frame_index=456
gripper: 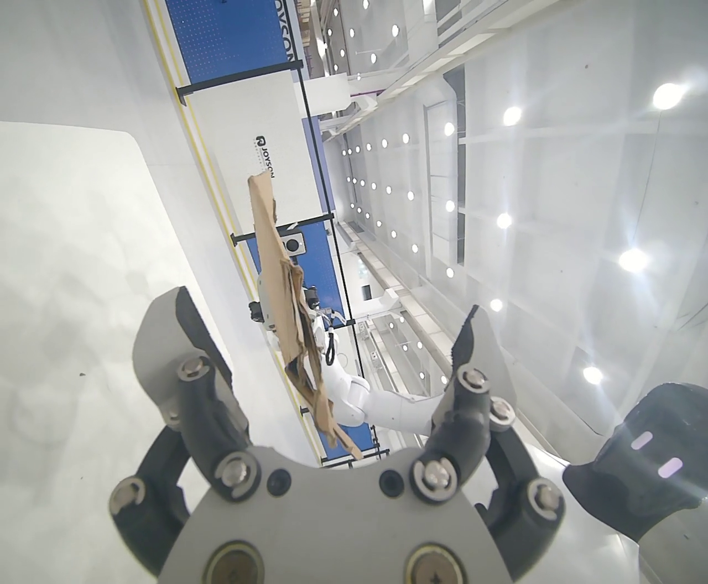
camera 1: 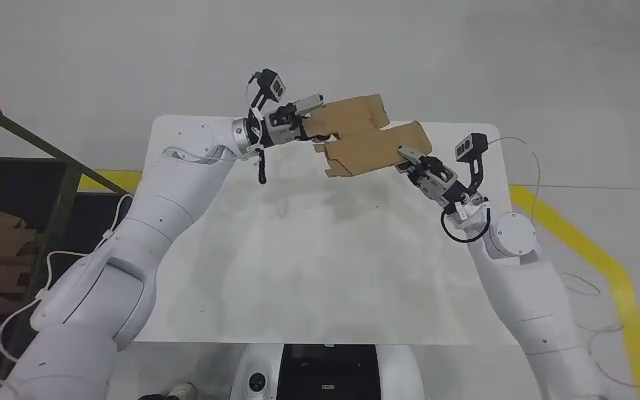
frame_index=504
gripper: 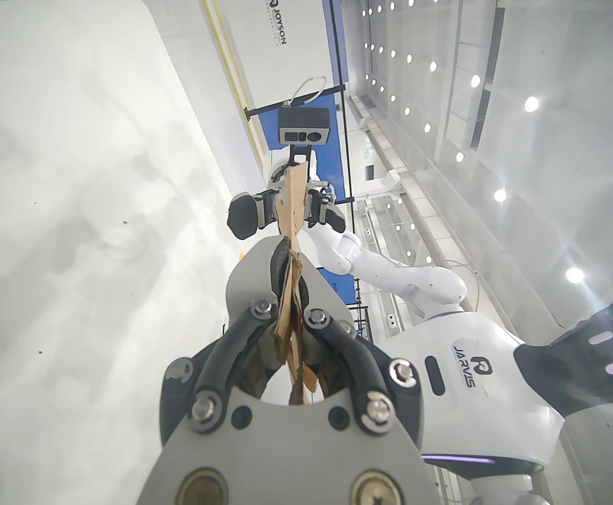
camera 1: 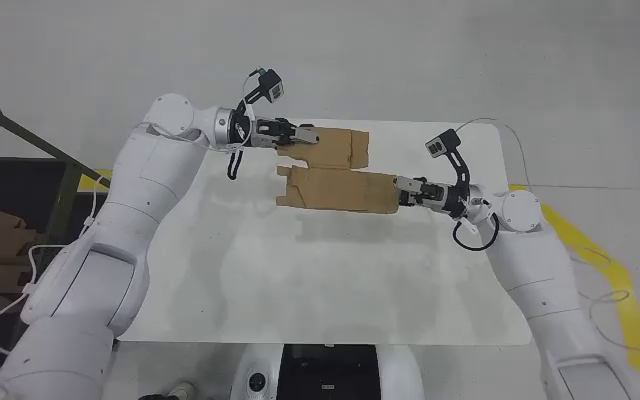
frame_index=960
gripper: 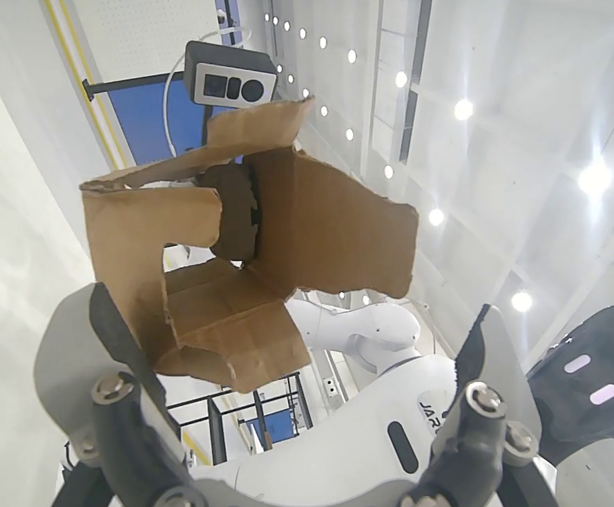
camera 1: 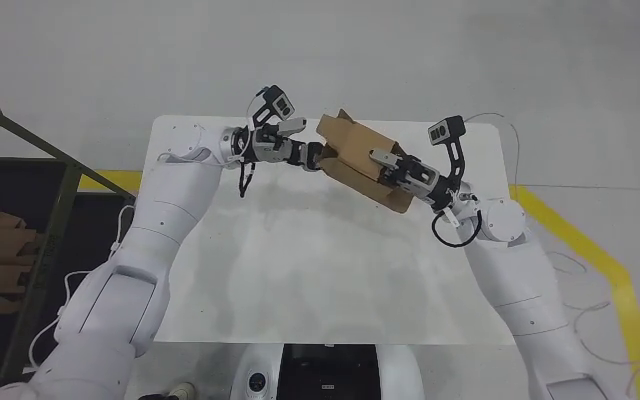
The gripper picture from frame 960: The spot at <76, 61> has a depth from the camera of 8.0 feet.
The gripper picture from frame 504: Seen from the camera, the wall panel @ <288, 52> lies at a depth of 7.4 feet.
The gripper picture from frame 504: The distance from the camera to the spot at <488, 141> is 12.7 feet.
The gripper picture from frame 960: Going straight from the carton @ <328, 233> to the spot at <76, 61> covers 10.4 feet.
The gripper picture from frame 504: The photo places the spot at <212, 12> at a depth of 6.7 feet.
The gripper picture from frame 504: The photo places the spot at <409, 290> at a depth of 2.0 feet.
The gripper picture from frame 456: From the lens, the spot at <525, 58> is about 10.5 feet away.
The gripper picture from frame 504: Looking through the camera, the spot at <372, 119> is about 21.6 feet away.
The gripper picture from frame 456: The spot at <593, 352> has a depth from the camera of 11.0 feet.
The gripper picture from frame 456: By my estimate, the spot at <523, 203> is 12.5 feet from the camera.
